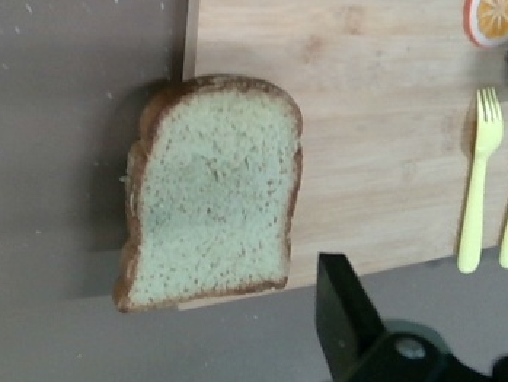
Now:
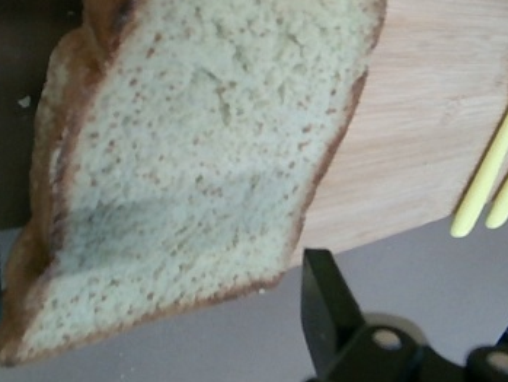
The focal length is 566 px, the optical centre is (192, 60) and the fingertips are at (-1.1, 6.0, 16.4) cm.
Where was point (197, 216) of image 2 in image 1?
[213, 233]
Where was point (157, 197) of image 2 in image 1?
[186, 220]
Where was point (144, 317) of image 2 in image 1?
[195, 295]
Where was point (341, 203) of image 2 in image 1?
[334, 238]
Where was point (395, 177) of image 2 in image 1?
[377, 220]
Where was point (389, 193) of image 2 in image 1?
[377, 232]
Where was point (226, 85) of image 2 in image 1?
[211, 160]
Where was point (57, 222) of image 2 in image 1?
[137, 230]
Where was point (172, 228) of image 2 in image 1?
[200, 239]
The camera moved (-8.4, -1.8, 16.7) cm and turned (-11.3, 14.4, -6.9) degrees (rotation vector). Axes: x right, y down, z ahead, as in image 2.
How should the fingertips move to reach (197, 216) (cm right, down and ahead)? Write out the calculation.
Match in image 1: (213, 233)
Lens distortion: small
Corrected for the turn = (213, 233) rotated by (11.3, -14.4, 6.9) degrees = (57, 112)
Disparity in x = 57 − 197 = -140 px
Pixels from centre = 57 − 192 = -135 px
Depth = (focal length × move right − pixels from centre × move ahead) ÷ disparity = (566 × (-8.4) − (-135) × 16.7) ÷ (-140) = (-4754.4 − (-2254.5)) ÷ (-140) = -2499.9 ÷ (-140) = 17.9 cm
Right of the camera = (x − centre x) × depth ÷ focal length = (197 − 192) × 17.9 ÷ 566 = 0.2 cm
Down from the camera = (y − centre y) × depth ÷ focal length = (216 − 60) × 17.9 ÷ 566 = 4.9 cm
From the fingertips = (right, down, depth) − fingertips = (0.2, 4.9, 17.9) − (-1.1, 6.0, 16.4) = (1.3, -1.1, 1.5) cm
Between the fingers? no
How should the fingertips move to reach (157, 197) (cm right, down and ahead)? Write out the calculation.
Match in image 1: (186, 220)
Lens distortion: small
Corrected for the turn = (186, 220) rotated by (11.3, -14.4, 6.9) degrees = (30, 97)
Disparity in x = 30 − 157 = -127 px
Pixels from centre = 30 − 192 = -162 px
Depth = (focal length × move right − pixels from centre × move ahead) ÷ disparity = (566 × (-8.4) − (-162) × 16.7) ÷ (-127) = (-4754.4 − (-2705.4)) ÷ (-127) = -2049 ÷ (-127) = 16.1 cm
Right of the camera = (x − centre x) × depth ÷ focal length = (157 − 192) × 16.1 ÷ 566 = -1.0 cm
Down from the camera = (y − centre y) × depth ÷ focal length = (197 − 60) × 16.1 ÷ 566 = 3.9 cm
From the fingertips = (right, down, depth) − fingertips = (-1.0, 3.9, 16.1) − (-1.1, 6.0, 16.4) = (0.1, -2.1, -0.3) cm
Between the fingers? no
